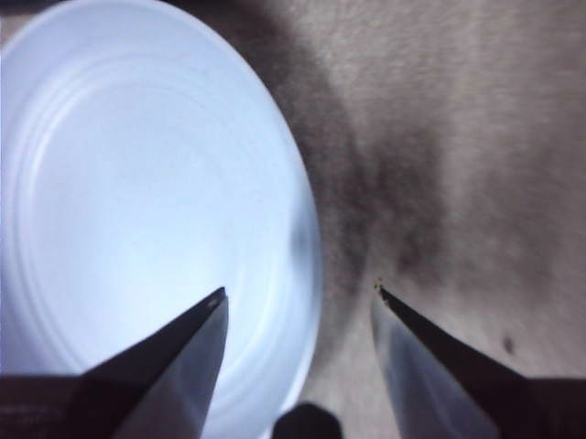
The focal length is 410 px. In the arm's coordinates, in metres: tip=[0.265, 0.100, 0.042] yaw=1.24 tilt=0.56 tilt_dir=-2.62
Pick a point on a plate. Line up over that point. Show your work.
Plate: at (156, 187)
Spot straight below the gripper: (340, 297)
Gap right in the image ≈ -0.082 m
Gap up in the image ≈ 0.042 m
Image right, in the arm's axes = (cos(yaw), sin(yaw)) = (cos(1.24), sin(1.24)) = (0.325, 0.946)
Image up, in the arm's axes = (-sin(yaw), cos(yaw)) = (-0.946, 0.325)
Move = gap right × image right + gap up × image up = -0.082 × (0.325, 0.946) + 0.042 × (-0.946, 0.325) = (-0.066, -0.064) m
Target = tip + move = (0.265, 0.100) + (-0.066, -0.064) = (0.199, 0.036) m
Length of the move = √((-0.066)² + (-0.064)²) = 0.092 m
Lined up before moving (within 0.02 m)? 0.092 ≥ 0.02, so no
